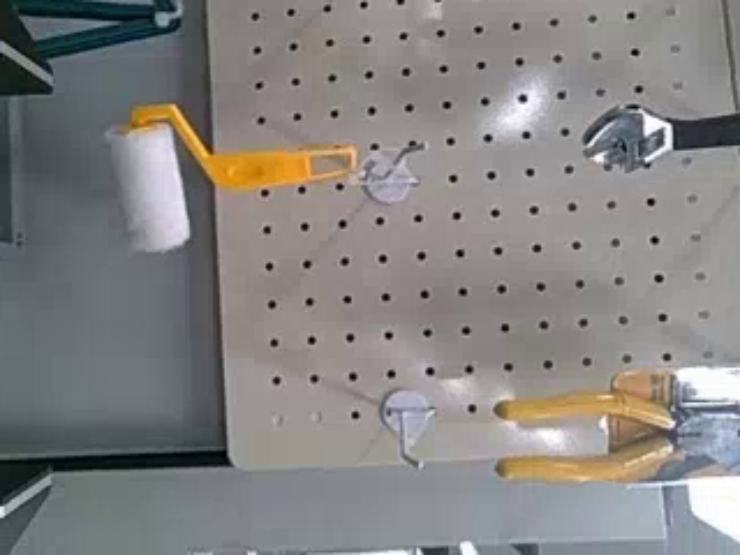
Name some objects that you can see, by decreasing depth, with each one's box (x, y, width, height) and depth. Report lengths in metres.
metal pegboard hook: [382, 391, 55, 78], 0.371 m
yellow paint roller: [106, 104, 250, 148], 0.304 m

